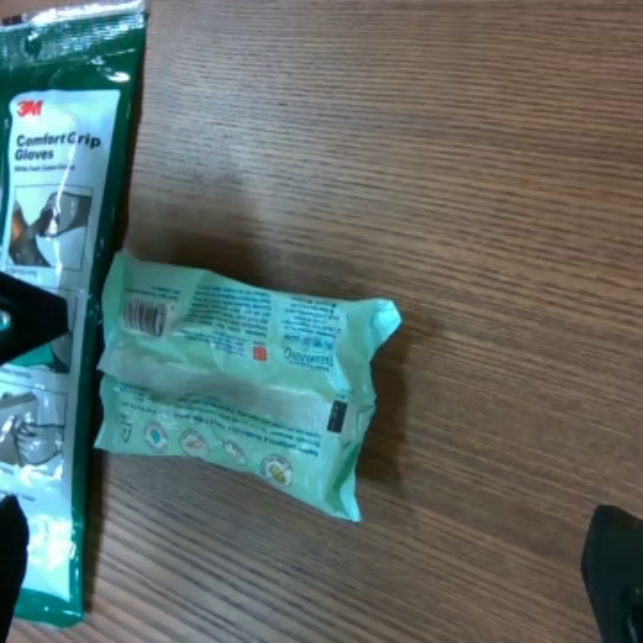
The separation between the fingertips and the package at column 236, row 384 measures 12.2 cm.
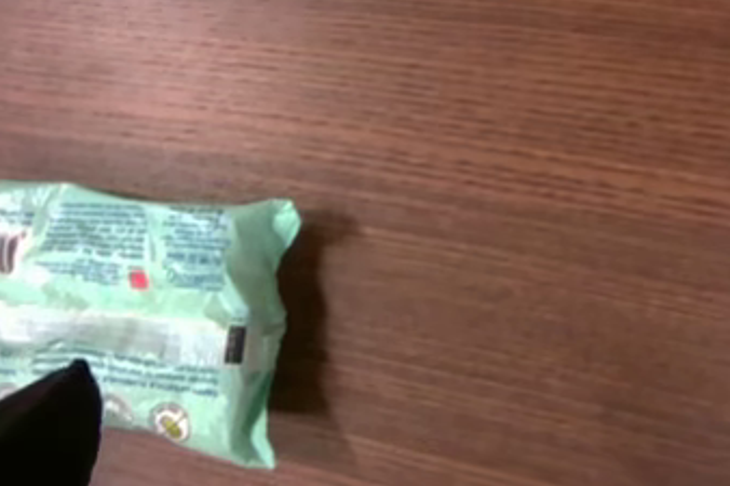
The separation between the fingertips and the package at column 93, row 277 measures 15.5 cm.
